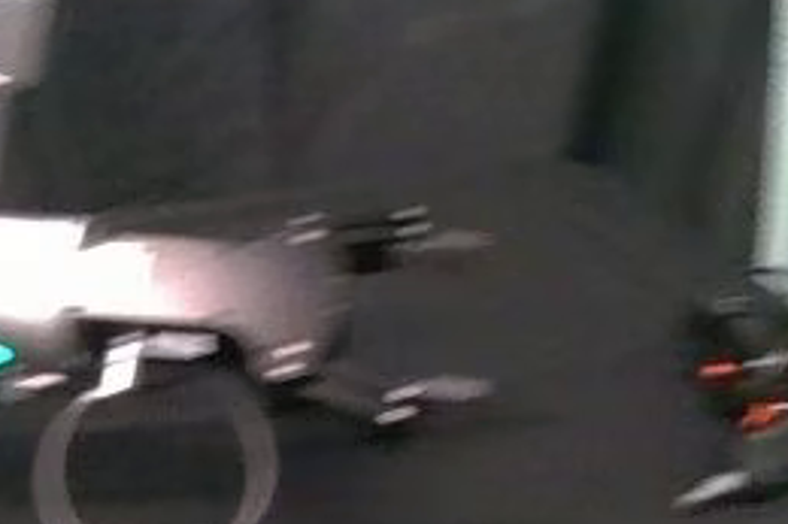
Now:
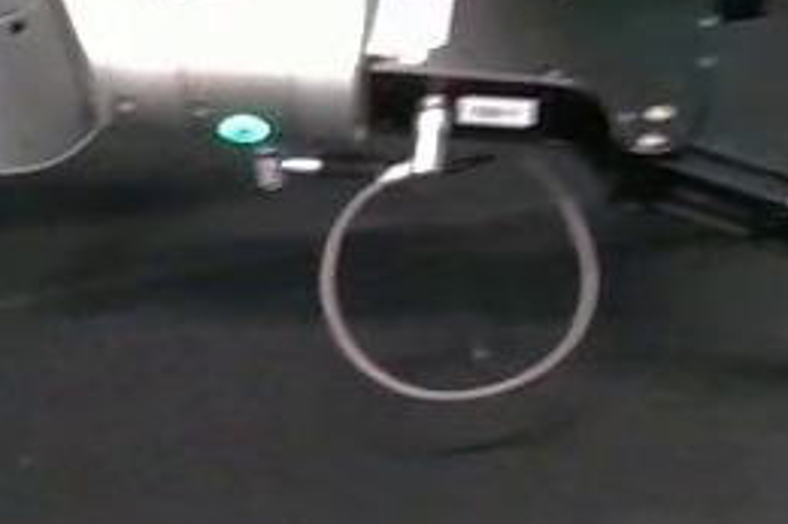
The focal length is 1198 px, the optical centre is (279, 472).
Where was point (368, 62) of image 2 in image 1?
[65, 311]
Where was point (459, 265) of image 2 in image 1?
[187, 456]
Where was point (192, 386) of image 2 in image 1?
out of view
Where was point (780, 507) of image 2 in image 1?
out of view
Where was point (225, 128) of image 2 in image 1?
out of view
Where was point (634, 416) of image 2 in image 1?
out of view
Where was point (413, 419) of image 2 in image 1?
out of view
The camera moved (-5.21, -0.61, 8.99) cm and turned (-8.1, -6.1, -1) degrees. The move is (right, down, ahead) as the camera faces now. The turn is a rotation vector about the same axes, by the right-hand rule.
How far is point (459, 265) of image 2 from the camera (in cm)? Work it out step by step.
Same point in image 1: (187, 456)
Lens distortion: small
Corrected for the turn = (187, 456) rotated by (8.1, 6.1, 1) degrees = (316, 285)
Parallax in x = 316 - 459 = -143 px
Pixels from centre = 316 - 279 = 37 px
Depth = (focal length × move right - pixels from centre × move ahead) / parallax = (1198 × (-5.21) - 37 × 8.99) / (-143) = (-6241.58 - 332.63) / (-143) = -6574.21 / (-143) = 46.0 cm
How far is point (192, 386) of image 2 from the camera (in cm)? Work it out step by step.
Same point in image 1: out of view, so can't triangulate
Depth by eye ≈ 42.5 cm
